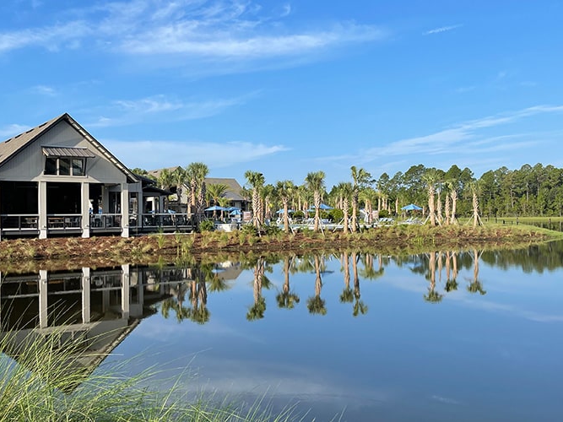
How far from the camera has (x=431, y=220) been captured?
45955 millimetres

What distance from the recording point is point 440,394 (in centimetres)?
745

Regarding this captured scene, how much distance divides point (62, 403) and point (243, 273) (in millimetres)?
16809

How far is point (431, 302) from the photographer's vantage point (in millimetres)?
14926

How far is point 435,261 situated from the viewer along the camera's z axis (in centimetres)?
2673

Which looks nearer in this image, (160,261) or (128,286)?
(128,286)

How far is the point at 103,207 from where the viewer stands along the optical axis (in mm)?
31642

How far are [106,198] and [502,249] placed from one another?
955 inches

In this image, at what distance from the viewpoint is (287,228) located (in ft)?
122

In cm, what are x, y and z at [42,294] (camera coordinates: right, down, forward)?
(-664, 231, 1475)

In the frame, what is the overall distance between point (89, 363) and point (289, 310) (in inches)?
274

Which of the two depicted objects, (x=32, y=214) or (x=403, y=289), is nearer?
(x=403, y=289)

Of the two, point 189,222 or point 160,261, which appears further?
point 189,222

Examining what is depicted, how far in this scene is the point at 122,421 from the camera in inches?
158

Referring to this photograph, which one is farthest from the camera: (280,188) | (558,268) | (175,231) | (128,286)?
(280,188)

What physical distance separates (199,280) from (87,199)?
12129mm

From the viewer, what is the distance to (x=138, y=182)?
31.1 m

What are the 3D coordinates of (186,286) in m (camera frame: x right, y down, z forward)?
(-3.05, 2.41, 17.22)

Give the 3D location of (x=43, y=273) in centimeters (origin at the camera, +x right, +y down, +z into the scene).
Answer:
(-854, 226, 1905)

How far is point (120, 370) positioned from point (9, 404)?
3.73 meters

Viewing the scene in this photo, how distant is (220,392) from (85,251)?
68.5 feet

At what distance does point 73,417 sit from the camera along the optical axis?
409 centimetres

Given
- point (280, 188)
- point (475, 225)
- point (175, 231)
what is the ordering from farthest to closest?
point (475, 225) → point (280, 188) → point (175, 231)
